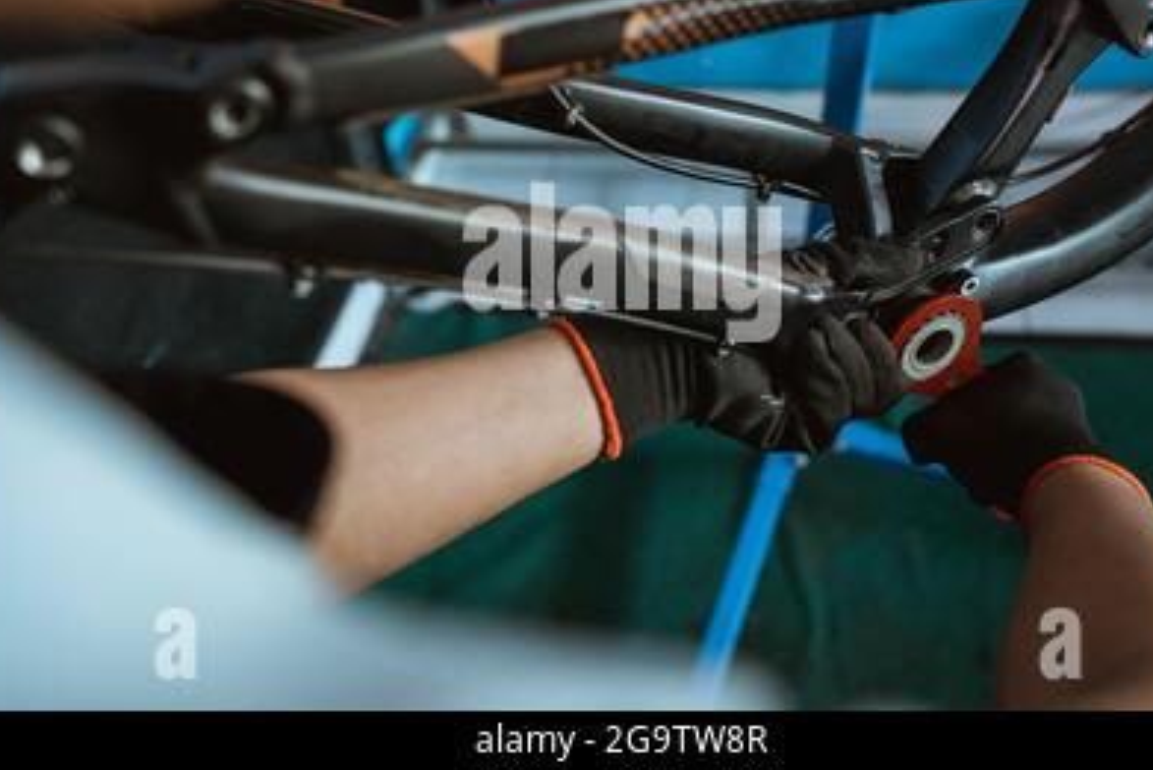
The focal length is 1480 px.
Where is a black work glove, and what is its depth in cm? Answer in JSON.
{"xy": [750, 376], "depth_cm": 73.5}
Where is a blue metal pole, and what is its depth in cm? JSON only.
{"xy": [744, 570], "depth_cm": 112.4}
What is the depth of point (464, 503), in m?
0.71
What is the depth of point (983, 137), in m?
0.73
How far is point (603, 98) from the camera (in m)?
0.72
